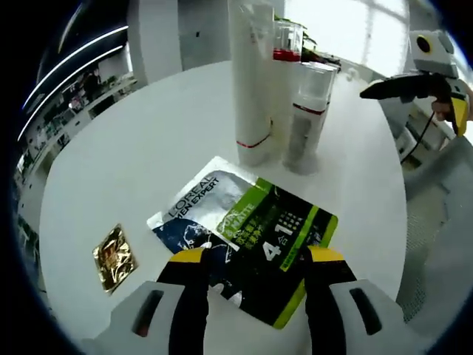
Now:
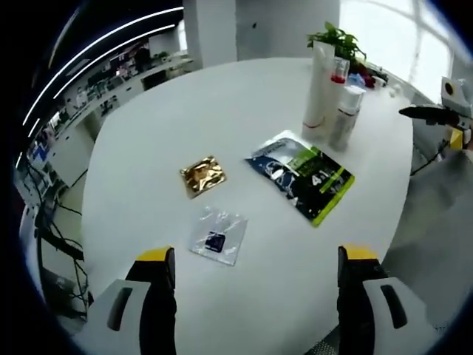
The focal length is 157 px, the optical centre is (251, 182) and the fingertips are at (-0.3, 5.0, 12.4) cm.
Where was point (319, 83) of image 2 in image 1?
[248, 67]
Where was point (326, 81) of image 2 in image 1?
[263, 60]
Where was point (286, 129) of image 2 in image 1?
[216, 155]
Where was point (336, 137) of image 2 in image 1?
[297, 152]
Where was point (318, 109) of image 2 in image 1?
[255, 112]
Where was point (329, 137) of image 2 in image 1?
[285, 153]
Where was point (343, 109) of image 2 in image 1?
[302, 104]
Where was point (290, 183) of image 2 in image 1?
[225, 268]
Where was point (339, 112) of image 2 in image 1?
[297, 110]
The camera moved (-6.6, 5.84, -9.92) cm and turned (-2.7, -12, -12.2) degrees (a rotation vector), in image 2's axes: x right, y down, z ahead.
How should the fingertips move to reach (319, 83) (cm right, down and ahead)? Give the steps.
Match in image 1: (248, 67)
Lens distortion: too large to triangulate
Estimated depth ≈ 18.7 cm
Right of the camera ≈ 10.3 cm
Down from the camera ≈ -14.9 cm
Offset = (right, down, depth) − fingertips = (10.3, -14.9, 18.7) − (-0.3, 5.0, 12.4) = (10.6, -19.9, 6.3) cm
Between the fingers? no
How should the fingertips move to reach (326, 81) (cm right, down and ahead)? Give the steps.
Match in image 1: (263, 60)
Lens distortion: too large to triangulate
Estimated depth ≈ 18.9 cm
Right of the camera ≈ 11.8 cm
Down from the camera ≈ -15.9 cm
Offset = (right, down, depth) − fingertips = (11.8, -15.9, 18.9) − (-0.3, 5.0, 12.4) = (12.1, -20.9, 6.5) cm
Between the fingers? no
